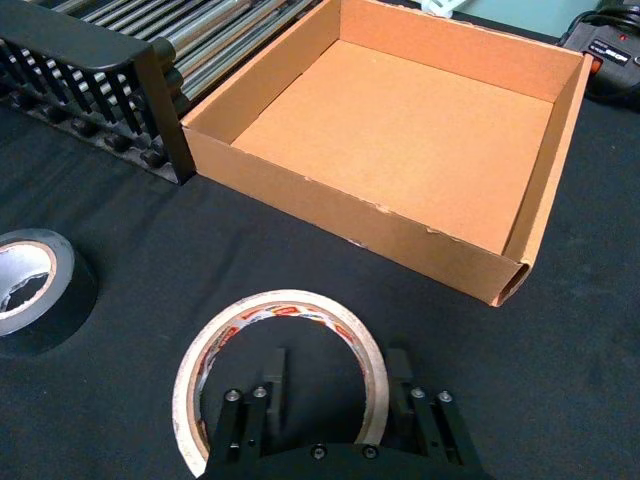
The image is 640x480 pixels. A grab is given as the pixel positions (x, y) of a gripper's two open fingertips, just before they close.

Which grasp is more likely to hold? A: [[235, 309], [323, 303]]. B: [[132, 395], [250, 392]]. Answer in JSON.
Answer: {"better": "B", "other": "too_narrow"}

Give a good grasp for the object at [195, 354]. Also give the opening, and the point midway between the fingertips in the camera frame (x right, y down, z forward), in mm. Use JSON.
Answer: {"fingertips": [[271, 270], [289, 347]], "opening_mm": 45, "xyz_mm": [-22, 31, 200]}

